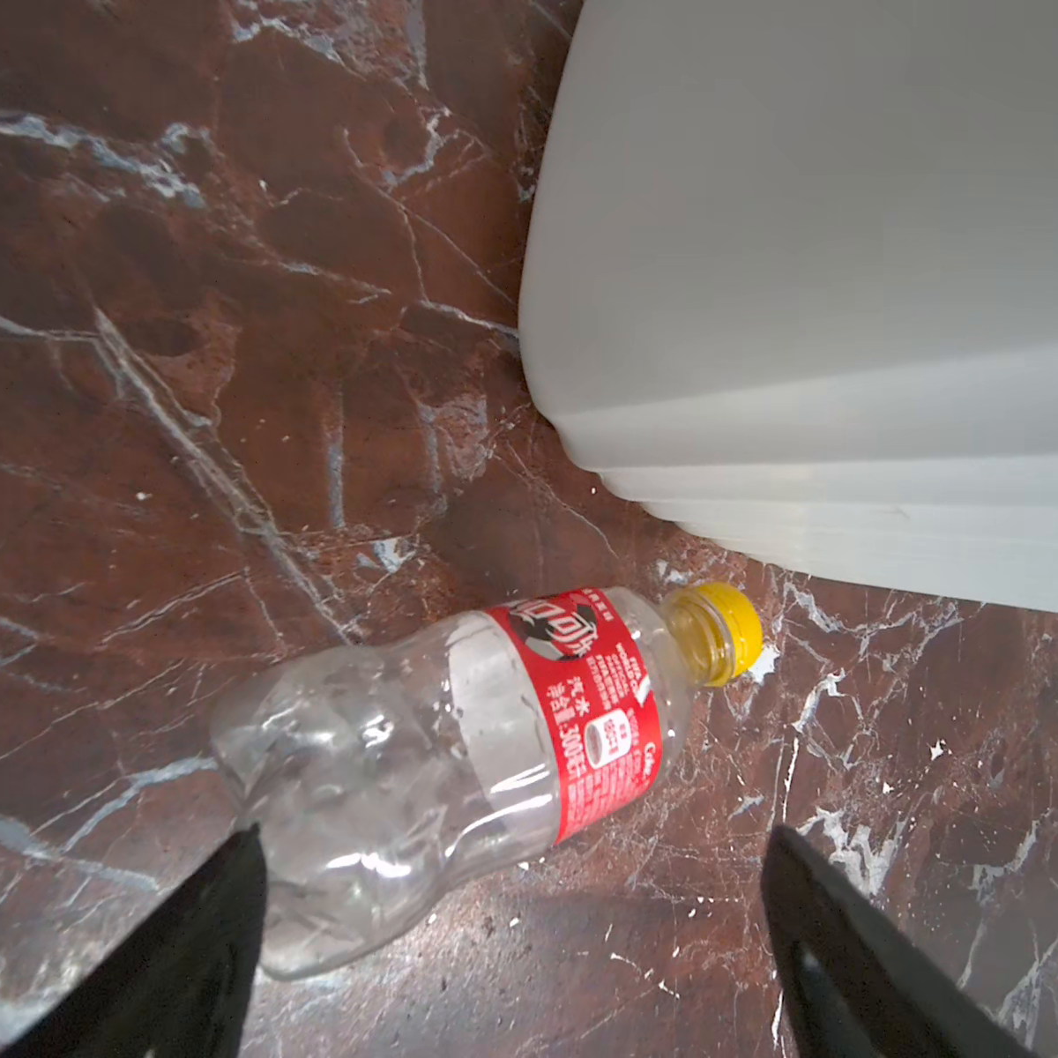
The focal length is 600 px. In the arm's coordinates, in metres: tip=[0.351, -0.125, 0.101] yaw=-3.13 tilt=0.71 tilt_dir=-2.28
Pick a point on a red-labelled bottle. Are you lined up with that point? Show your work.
Red-labelled bottle: pixel (458, 759)
Where the gripper would land, going straight down: (428, 795)
Offset right in the picture ~ 0.006 m
Offset up in the picture ~ 0.006 m
Picture right, in the arm's axes = (cos(yaw), sin(yaw)) = (cos(-3.13), sin(-3.13)) = (-1.000, -0.012)
Picture up, in the arm's axes = (-sin(yaw), cos(yaw)) = (0.012, -1.000)
Move = offset right * picture right + offset up * picture up = 0.006 * (-1.000, -0.012) + 0.006 * (0.012, -1.000) = (-0.006, -0.006) m
New position = tip + move = (0.351, -0.125) + (-0.006, -0.006) = (0.345, -0.131) m
Length of the move = sqrt((-0.006)**2 + (-0.006)**2) = 0.008 m
Lined up (within 0.02 m)? 0.008 < 0.02, so yes
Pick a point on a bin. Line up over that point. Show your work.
Bin: pixel (954, 275)
Where the gripper would land, going straight down: (428, 795)
Offset right in the picture ~ 0.041 m
Offset up in the picture ~ 0.081 m
Picture right, in the arm's axes = (cos(yaw), sin(yaw)) = (cos(-3.13), sin(-3.13)) = (-1.000, -0.012)
Picture up, in the arm's axes = (-sin(yaw), cos(yaw)) = (0.012, -1.000)
Move = offset right * picture right + offset up * picture up = 0.041 * (-1.000, -0.012) + 0.081 * (0.012, -1.000) = (-0.040, -0.081) m
New position = tip + move = (0.351, -0.125) + (-0.040, -0.081) = (0.311, -0.206) m
Length of the move = sqrt((-0.040)**2 + (-0.081)**2) = 0.090 m
Lined up already (within 0.02 m)? 0.090 >= 0.02, so no
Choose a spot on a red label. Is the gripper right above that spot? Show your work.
Red label: pixel (588, 711)
Where the gripper would land, going straight down: (428, 795)
Offset right in the picture ~ 0.038 m
Offset up in the picture ~ 0.013 m
Picture right, in the arm's axes = (cos(yaw), sin(yaw)) = (cos(-3.13), sin(-3.13)) = (-1.000, -0.012)
Picture up, in the arm's axes = (-sin(yaw), cos(yaw)) = (0.012, -1.000)
Move = offset right * picture right + offset up * picture up = 0.038 * (-1.000, -0.012) + 0.013 * (0.012, -1.000) = (-0.038, -0.013) m
New position = tip + move = (0.351, -0.125) + (-0.038, -0.013) = (0.313, -0.138) m
Length of the move = sqrt((-0.038)**2 + (-0.013)**2) = 0.040 m
Lined up (within 0.02 m)? 0.040 >= 0.02, so no
